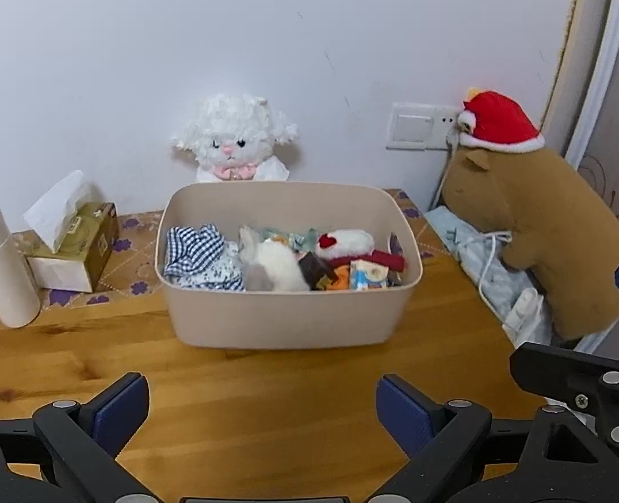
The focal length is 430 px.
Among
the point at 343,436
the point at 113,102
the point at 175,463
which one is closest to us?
the point at 175,463

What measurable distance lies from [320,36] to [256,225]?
1.001 ft

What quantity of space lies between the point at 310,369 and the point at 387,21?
0.533m

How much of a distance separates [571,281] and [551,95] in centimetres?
43.2

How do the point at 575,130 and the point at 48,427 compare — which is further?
the point at 575,130

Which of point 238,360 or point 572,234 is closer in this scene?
point 238,360

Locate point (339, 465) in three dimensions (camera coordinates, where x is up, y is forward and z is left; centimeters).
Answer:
(-22.2, 40.9, -3.5)

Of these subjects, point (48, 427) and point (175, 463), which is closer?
point (48, 427)

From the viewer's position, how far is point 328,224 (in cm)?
63.0

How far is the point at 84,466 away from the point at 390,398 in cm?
9.1

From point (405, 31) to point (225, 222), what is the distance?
1.394ft

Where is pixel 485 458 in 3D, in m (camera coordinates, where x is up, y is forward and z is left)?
(-0.049, 0.089, -0.044)

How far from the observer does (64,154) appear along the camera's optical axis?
58.2cm

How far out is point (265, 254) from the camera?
17.55 inches

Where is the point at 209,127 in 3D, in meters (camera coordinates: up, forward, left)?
(0.167, 0.547, 0.130)

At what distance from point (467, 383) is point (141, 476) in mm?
402

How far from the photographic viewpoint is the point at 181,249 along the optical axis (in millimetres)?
488

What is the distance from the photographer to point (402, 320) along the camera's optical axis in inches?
22.69

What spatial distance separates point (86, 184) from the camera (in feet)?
1.875

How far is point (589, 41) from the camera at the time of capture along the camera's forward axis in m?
0.697

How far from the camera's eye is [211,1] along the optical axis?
0.513 meters

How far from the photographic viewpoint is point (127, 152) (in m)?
0.621

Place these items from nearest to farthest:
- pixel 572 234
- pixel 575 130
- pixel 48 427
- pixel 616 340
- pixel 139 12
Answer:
pixel 48 427, pixel 139 12, pixel 572 234, pixel 616 340, pixel 575 130
